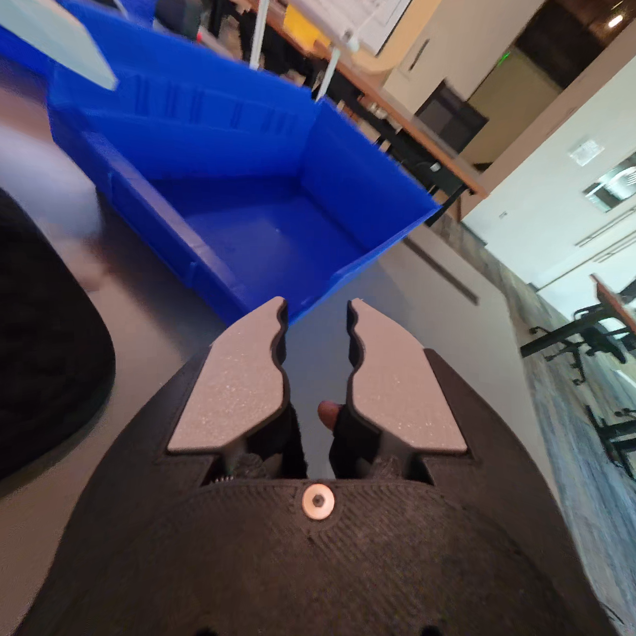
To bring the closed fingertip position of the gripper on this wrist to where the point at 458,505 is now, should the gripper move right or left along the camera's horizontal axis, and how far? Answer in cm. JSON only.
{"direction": "right", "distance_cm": 2.8}

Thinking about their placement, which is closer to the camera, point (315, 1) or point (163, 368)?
point (163, 368)

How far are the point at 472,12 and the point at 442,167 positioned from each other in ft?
18.935

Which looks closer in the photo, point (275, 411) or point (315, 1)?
point (275, 411)

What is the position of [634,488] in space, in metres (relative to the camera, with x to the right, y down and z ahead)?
(2.381, 1.282, 2.007)

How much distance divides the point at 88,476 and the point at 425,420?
145 mm

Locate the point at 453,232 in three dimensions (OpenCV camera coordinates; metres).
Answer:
(1.903, -1.199, 3.735)

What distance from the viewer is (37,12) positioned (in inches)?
4.51

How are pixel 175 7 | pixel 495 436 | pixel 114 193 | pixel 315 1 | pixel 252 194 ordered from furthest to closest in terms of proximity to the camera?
pixel 175 7, pixel 315 1, pixel 252 194, pixel 114 193, pixel 495 436

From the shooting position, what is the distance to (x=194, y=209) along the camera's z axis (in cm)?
25.0

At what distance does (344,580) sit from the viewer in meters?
0.041

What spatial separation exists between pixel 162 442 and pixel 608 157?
511.2 centimetres

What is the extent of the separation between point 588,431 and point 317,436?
3.120m

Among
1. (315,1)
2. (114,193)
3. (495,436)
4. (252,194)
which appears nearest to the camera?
(495,436)

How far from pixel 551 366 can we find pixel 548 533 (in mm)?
3453

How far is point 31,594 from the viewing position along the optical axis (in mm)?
94

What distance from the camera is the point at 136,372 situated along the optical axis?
15.1cm

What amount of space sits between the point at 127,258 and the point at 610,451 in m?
3.334

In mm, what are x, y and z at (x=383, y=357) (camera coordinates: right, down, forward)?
(22, 13, 90)

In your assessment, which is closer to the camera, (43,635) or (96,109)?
(43,635)

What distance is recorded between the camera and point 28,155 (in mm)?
193

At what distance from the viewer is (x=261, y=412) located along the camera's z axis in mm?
71

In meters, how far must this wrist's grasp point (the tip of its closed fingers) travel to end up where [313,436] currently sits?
0.097

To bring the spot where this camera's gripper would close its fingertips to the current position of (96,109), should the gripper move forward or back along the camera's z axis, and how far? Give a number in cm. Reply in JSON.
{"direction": "forward", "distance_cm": 3.3}

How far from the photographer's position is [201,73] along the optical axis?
21.4 cm

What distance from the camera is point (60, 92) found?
0.523 ft

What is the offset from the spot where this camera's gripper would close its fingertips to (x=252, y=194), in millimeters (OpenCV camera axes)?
(-76, -138, 171)
